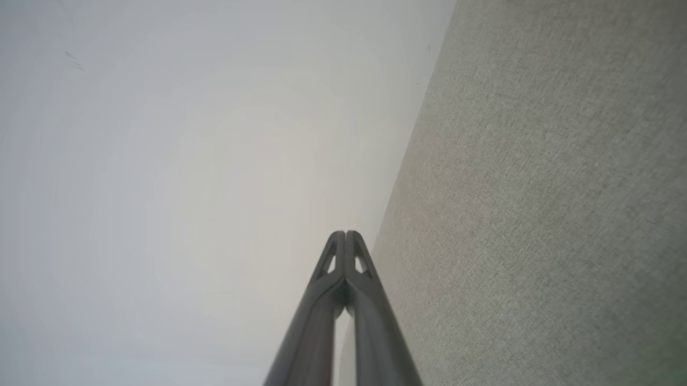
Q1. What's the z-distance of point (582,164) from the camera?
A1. 133 mm.

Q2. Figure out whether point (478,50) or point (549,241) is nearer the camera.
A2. Point (549,241).

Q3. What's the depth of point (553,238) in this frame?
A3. 144 mm.

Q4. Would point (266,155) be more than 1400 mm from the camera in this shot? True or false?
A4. False.

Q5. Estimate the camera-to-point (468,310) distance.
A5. 200 mm.

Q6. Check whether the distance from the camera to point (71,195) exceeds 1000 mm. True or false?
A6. False.

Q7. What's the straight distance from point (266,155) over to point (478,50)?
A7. 460 mm.

